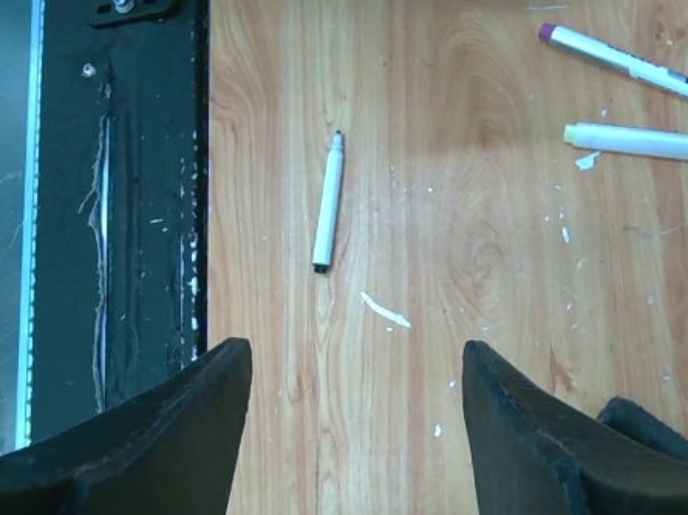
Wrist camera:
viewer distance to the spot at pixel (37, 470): 7.1 centimeters
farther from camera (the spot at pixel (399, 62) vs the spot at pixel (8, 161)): The spot at pixel (8, 161)
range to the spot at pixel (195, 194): 38.8 centimeters
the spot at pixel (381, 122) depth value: 35.7 centimeters
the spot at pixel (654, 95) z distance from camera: 31.4 centimeters
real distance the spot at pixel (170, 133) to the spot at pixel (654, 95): 29.1 centimeters
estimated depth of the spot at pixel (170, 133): 39.9 centimeters
